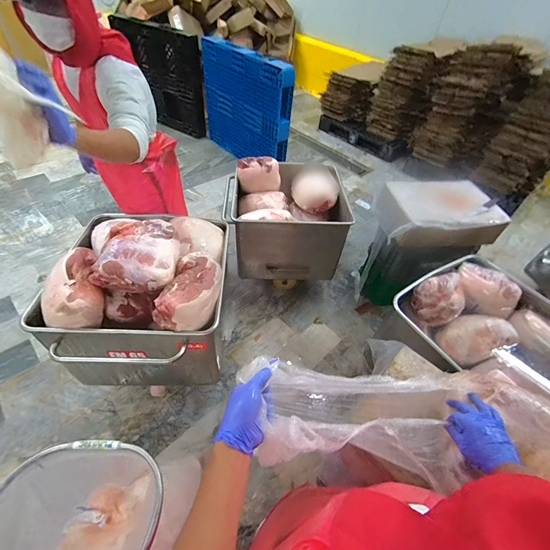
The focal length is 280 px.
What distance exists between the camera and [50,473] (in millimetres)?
828

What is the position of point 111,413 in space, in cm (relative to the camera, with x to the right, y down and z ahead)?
(-84.2, 71.1, 145.2)

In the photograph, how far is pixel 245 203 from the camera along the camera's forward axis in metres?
1.85

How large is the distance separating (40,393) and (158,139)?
1444mm

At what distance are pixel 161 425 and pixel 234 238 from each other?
1047mm

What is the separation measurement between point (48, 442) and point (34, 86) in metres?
1.53

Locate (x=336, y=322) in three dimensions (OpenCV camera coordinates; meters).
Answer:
(0.413, 0.320, 1.903)

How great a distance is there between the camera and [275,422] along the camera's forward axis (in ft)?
1.61

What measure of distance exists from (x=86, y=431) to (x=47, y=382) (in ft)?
1.26

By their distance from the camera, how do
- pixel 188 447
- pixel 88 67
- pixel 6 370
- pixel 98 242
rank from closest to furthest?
pixel 88 67
pixel 98 242
pixel 188 447
pixel 6 370

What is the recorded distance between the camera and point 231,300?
62.51 inches

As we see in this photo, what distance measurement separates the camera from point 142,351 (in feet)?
3.56

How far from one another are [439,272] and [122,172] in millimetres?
1579

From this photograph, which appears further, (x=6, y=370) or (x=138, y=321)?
(x=6, y=370)

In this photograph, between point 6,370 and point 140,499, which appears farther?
point 6,370

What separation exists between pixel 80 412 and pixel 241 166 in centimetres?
160.1

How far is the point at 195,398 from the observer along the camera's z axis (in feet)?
4.96

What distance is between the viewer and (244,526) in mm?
1208

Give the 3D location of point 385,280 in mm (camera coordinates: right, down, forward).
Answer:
(761, 40, 1946)

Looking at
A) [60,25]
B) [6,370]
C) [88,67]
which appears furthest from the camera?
[6,370]

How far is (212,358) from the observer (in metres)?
1.30

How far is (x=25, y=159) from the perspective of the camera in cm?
57.8
